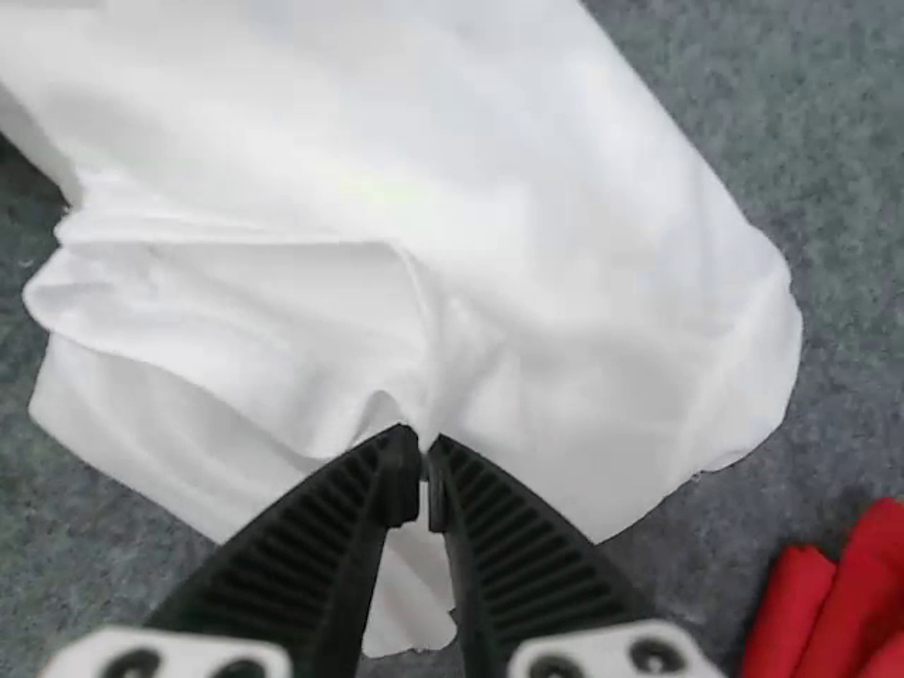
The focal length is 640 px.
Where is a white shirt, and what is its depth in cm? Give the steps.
Position in the image: (425, 240)
Edge pixels: (40, 270), (787, 270)
Size in the image = 787 - 40 = 747 px
Real size: about 19.1 cm
Distance from the camera = focal length * real size / size in the image = 640 * 19.1 / 747 = 16.4 cm
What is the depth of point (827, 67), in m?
0.222
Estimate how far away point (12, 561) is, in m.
0.144
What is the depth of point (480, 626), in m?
0.084
